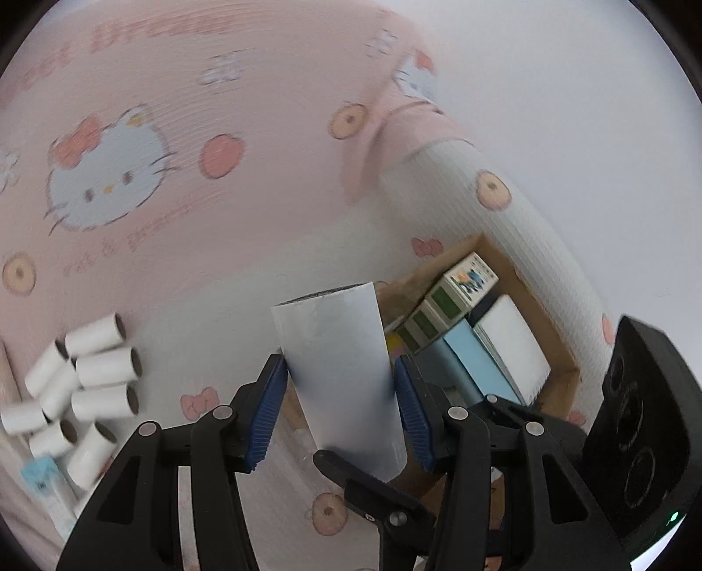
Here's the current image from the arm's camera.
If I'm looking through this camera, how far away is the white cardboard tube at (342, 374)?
about 10.7 cm
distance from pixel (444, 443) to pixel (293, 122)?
about 41.8 cm
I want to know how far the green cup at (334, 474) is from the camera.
no green cup in view
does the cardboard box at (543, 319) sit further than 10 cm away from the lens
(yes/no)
yes
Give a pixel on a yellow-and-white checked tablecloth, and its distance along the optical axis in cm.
can't see any yellow-and-white checked tablecloth
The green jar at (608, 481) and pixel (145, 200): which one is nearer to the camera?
no green jar in this image
